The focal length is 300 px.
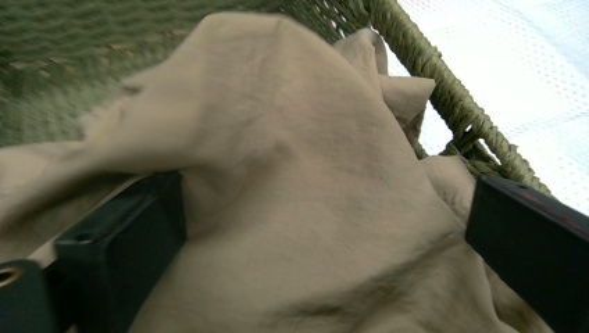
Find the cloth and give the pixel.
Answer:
(292,181)

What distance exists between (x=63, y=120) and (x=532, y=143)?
0.373 meters

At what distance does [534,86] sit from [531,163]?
8.3cm

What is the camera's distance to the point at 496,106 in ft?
0.845

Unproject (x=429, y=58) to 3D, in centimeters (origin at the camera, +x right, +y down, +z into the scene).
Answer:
(5.8, -4.6, 12.7)

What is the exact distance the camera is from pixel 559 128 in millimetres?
250

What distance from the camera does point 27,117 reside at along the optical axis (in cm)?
23.0

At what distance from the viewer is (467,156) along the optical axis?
0.398 feet

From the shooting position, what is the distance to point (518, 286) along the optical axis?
2.83 inches

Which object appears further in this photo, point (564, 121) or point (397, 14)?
point (564, 121)

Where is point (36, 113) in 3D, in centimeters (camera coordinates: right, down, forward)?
(-19.9, -4.1, 23.2)

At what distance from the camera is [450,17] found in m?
0.305

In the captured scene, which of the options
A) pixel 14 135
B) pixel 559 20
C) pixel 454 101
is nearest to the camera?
pixel 454 101

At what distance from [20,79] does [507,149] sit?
0.335 meters

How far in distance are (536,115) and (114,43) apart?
0.368 m

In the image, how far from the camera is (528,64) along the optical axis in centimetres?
28.0

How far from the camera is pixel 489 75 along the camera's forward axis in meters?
0.272

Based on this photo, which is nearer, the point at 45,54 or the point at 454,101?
the point at 454,101
